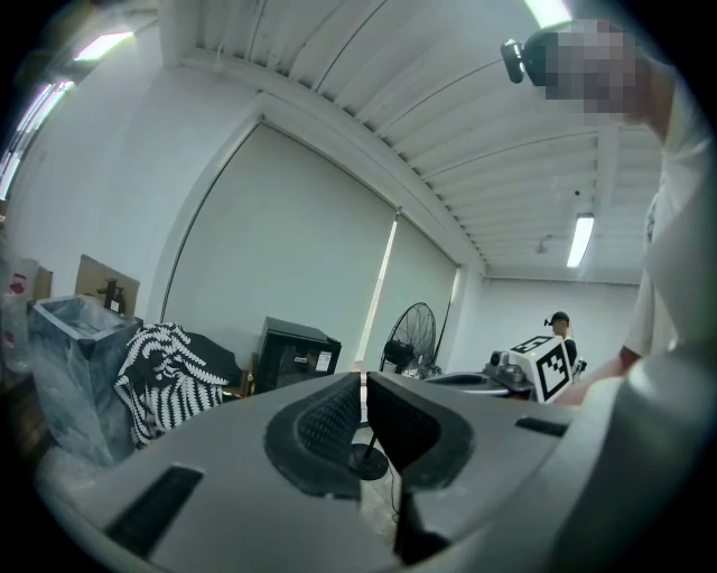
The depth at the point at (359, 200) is 163 cm.
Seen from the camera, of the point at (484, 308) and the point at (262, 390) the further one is the point at (484, 308).
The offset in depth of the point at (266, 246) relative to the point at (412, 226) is -91 cm.
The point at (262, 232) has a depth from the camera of 117 cm.
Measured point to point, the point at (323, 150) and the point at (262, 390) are 194 cm apart.
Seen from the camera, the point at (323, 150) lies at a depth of 134 cm.
